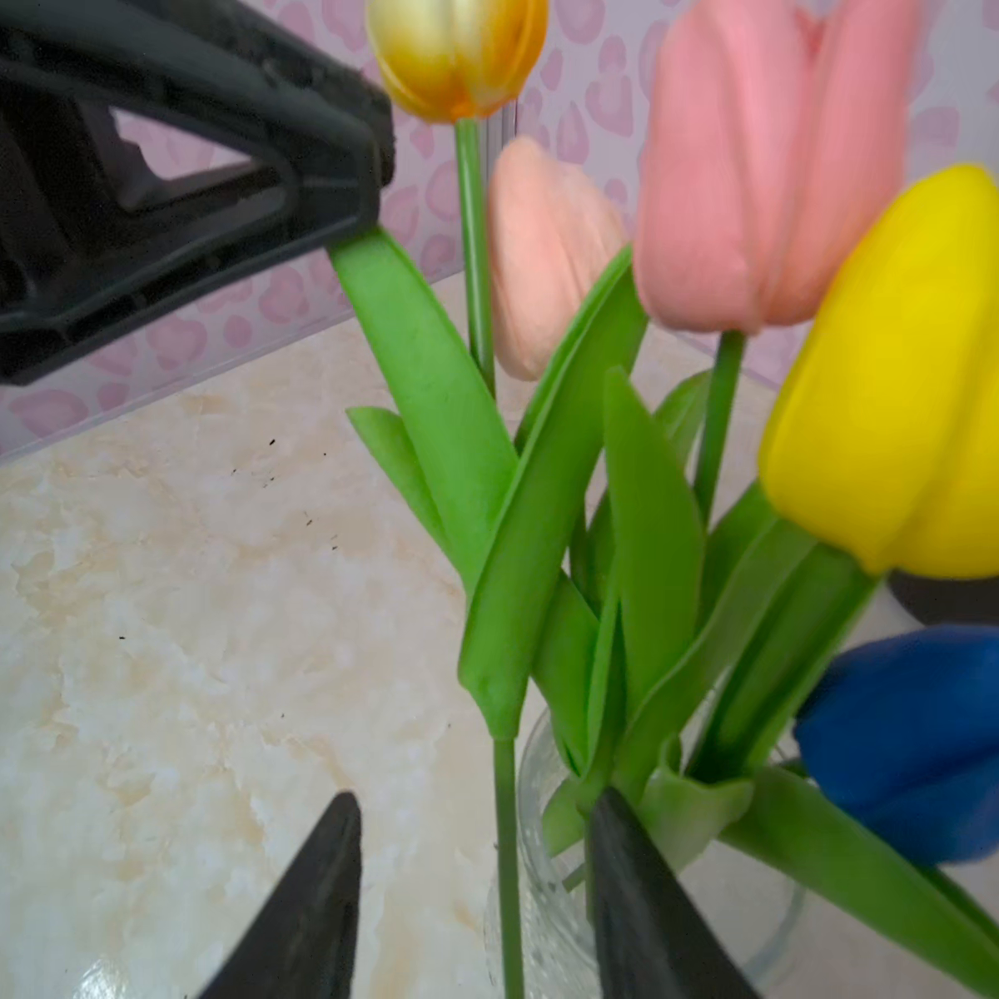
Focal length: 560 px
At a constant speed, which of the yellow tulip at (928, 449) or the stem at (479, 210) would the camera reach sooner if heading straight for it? the yellow tulip
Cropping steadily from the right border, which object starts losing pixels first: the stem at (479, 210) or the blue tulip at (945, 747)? the blue tulip
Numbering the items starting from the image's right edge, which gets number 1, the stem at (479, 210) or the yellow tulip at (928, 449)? the yellow tulip
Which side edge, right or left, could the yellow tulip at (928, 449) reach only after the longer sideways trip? left
